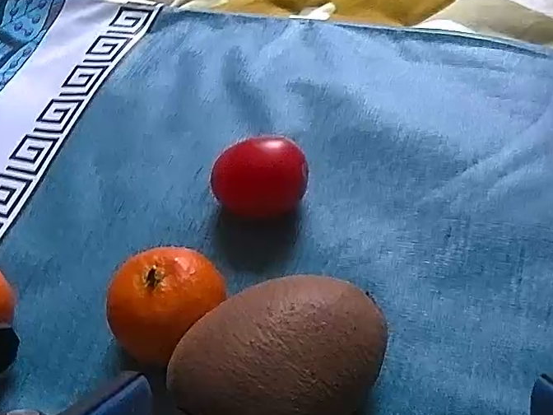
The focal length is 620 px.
(1) How far away does the kiwi at x=272, y=371 sit from the point where this was shot? [inches] Reply in plain English.
Solution: About 6.1in from the camera.
(2) Would you mind estimating how wide the small red fruit at x=258, y=178 is? [inches] Reply in plain English.
Solution: The small red fruit at x=258, y=178: about 1.4in.
(3) How far from the camera would you say the small red fruit at x=258, y=178 is? [inches] Reply in plain English.
Solution: Close to 8.4in.
(4) In three-dimensional space, how far apart are the small red fruit at x=258, y=178 and the kiwi at x=272, y=371? [inches] Reply in plain English.
Solution: About 3.2in, straight-line.
